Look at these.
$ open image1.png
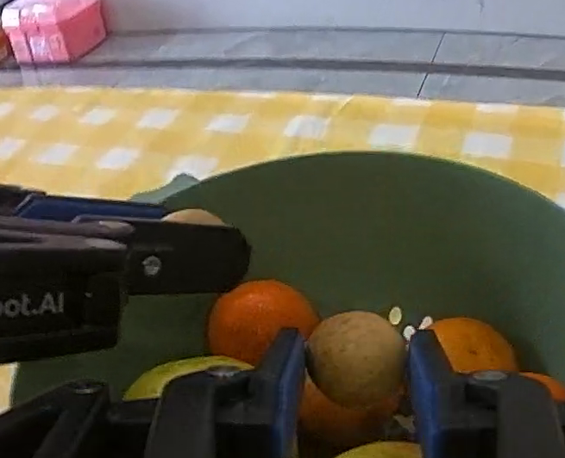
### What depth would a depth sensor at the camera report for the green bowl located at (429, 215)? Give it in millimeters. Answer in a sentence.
Seen from the camera, the green bowl located at (429, 215) lies at a depth of 252 millimeters.

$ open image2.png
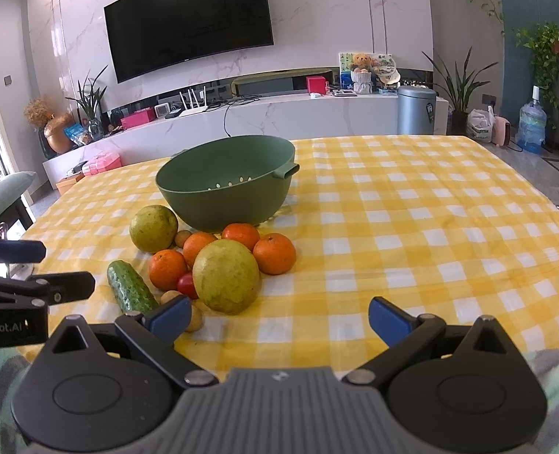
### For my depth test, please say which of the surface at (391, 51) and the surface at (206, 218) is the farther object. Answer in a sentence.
Checking the surface at (391, 51) against the surface at (206, 218), the farther from the camera turns out to be the surface at (391, 51).

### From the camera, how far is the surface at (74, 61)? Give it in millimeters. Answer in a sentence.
The camera sees the surface at (74, 61) at a depth of 1507 millimeters.

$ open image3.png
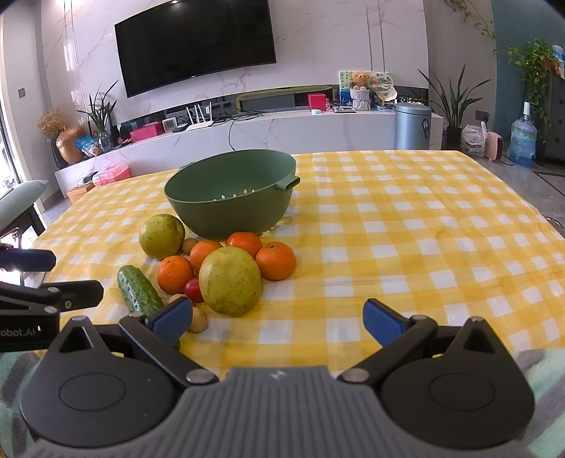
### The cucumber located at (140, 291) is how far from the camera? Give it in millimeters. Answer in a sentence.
The z-distance from the camera to the cucumber located at (140, 291) is 246 millimeters.

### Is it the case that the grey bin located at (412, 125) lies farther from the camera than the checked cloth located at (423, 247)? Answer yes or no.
Yes

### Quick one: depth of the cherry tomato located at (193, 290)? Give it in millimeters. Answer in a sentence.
The cherry tomato located at (193, 290) is at a depth of 265 millimeters.

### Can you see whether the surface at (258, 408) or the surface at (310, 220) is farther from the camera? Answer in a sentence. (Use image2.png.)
Of the pair the surface at (258, 408) and the surface at (310, 220), the one farther out is the surface at (310, 220).

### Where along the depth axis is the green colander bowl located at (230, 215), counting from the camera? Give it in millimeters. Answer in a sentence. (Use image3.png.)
In camera coordinates, the green colander bowl located at (230, 215) has a depth of 306 millimeters.

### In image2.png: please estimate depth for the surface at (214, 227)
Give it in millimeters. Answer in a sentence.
The distance from the camera to the surface at (214, 227) is 328 millimeters.

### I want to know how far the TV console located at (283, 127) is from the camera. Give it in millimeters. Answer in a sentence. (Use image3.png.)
The depth of the TV console located at (283, 127) is 1661 millimeters.

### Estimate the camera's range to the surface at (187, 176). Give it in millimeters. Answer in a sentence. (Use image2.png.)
The distance between the lens and the surface at (187, 176) is 415 millimeters.

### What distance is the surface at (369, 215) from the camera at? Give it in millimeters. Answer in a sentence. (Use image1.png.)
The range from the camera to the surface at (369, 215) is 263 millimeters.

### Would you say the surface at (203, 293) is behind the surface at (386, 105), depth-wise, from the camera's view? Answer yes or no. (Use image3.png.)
No

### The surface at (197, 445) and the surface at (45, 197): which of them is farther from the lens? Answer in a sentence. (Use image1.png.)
Comparing the surface at (45, 197) and the surface at (197, 445), the more distant object is the surface at (45, 197).

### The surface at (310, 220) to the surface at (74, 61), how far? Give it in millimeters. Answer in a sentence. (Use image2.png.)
In the real scene, the surface at (310, 220) and the surface at (74, 61) are separated by 2533 millimeters, point to point.

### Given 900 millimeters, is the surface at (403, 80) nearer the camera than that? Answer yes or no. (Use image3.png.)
No

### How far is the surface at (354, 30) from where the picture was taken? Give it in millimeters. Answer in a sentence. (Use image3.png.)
The surface at (354, 30) has a depth from the camera of 1410 millimeters.

